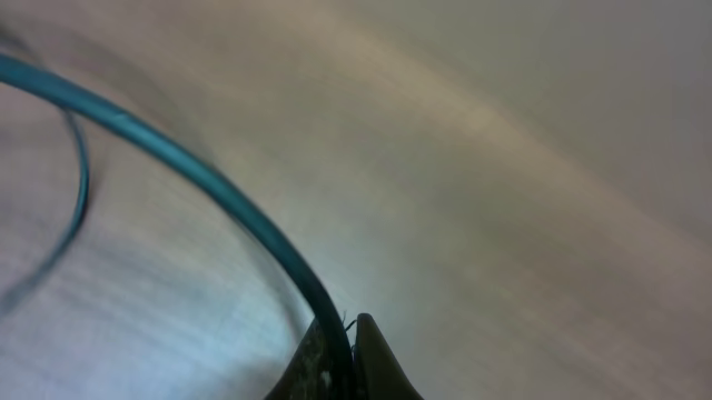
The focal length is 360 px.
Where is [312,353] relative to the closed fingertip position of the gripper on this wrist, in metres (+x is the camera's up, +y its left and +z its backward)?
(0.005, 0.008, 0.026)

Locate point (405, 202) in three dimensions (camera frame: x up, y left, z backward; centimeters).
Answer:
(-0.3, -3.4, -23.8)

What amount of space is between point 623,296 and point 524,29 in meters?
0.205

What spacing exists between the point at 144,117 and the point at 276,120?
0.080m

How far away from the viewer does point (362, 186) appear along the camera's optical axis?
236mm

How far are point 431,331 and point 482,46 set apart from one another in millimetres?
226

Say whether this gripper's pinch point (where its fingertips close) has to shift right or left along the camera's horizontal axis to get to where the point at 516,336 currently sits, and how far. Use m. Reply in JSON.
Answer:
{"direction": "right", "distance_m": 0.098}

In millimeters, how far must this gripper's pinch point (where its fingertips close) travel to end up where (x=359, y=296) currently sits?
110

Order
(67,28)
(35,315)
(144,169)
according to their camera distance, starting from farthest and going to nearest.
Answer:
1. (67,28)
2. (144,169)
3. (35,315)

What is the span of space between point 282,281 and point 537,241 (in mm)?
177

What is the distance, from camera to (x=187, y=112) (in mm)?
228

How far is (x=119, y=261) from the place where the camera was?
180 millimetres

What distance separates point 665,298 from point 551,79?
7.11 inches

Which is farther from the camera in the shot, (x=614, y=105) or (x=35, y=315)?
(x=614, y=105)

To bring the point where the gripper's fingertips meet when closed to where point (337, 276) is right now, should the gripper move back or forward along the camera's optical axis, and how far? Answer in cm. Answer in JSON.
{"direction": "forward", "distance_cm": 11.0}

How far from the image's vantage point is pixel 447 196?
249 millimetres

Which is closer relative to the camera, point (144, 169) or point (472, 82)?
point (144, 169)

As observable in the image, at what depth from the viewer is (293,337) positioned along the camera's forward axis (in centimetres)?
18.4

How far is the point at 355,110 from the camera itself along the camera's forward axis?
0.862 feet

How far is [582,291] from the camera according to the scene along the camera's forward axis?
241mm

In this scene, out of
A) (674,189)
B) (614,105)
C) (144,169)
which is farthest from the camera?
(674,189)

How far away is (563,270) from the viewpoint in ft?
0.804

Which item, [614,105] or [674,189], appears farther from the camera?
[674,189]

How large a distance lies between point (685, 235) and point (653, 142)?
0.278 feet

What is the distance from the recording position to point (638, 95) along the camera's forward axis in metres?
0.260

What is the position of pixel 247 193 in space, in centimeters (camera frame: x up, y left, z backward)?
(0.3, 6.2, -21.3)

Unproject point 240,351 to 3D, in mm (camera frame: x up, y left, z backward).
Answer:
(-75, 55, -176)
